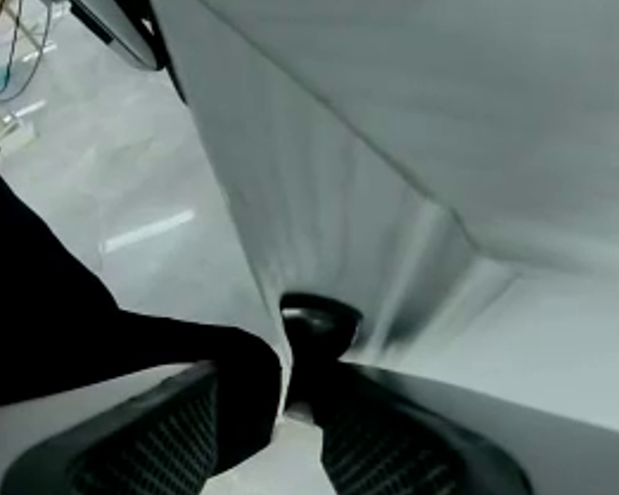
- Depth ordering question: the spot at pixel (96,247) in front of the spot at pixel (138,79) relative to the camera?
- yes
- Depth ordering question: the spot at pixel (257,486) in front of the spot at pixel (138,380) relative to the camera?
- no
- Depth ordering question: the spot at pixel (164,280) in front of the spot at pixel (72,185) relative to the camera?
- yes
